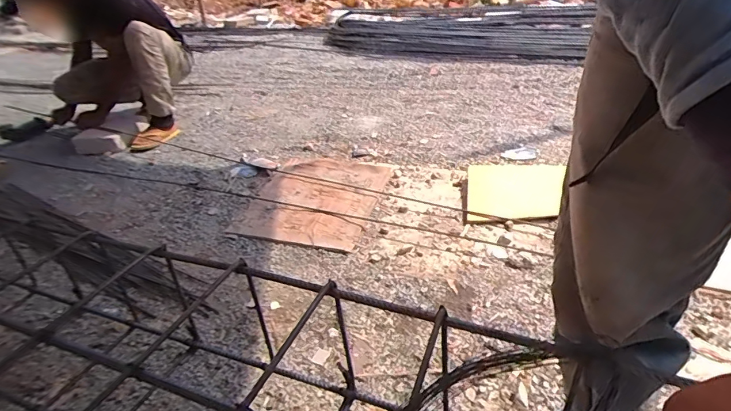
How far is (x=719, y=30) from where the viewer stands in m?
0.19

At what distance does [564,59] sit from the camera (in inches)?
89.90

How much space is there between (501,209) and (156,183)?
1170 mm

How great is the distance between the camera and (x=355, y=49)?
2822mm

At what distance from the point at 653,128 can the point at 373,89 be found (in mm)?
1900

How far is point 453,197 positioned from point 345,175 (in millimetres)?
360

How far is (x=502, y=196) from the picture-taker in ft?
4.42

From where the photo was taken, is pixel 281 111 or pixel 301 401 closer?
pixel 301 401

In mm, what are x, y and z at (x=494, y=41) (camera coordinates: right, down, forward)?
(785, -998, 2671)

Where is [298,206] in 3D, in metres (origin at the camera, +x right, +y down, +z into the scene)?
(-0.202, 0.004, 1.323)

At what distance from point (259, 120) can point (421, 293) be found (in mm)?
1275

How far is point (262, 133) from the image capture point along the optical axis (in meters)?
1.87

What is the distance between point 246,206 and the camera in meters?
1.36

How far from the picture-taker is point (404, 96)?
205.4 cm

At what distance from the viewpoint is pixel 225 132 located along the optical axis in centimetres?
188.3

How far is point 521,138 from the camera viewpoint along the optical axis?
1627mm

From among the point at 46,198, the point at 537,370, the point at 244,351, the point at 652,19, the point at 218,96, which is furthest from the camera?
the point at 218,96

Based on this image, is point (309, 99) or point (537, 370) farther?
point (309, 99)

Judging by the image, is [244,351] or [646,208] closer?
[646,208]

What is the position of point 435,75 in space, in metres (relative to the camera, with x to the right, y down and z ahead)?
(0.358, -0.664, 2.250)

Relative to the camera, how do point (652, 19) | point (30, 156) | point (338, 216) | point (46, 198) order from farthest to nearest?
1. point (30, 156)
2. point (46, 198)
3. point (338, 216)
4. point (652, 19)

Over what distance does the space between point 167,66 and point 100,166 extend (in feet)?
1.56

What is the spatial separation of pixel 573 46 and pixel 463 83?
78.6cm
